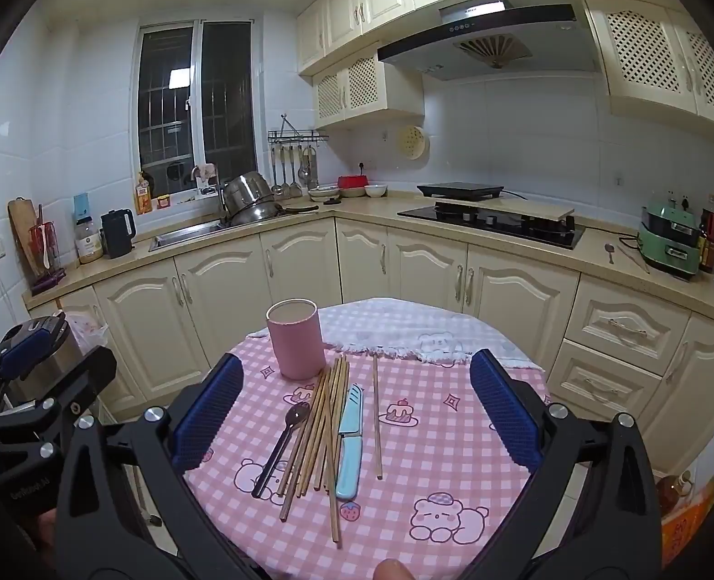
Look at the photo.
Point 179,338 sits 1139 mm from the camera.
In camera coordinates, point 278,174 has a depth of 1764 mm.
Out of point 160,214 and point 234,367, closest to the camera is point 234,367.
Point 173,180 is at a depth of 1415 mm.
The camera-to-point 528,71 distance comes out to 836 mm.
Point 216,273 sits 1178 mm from the camera.
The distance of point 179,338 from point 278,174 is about 1236 mm.
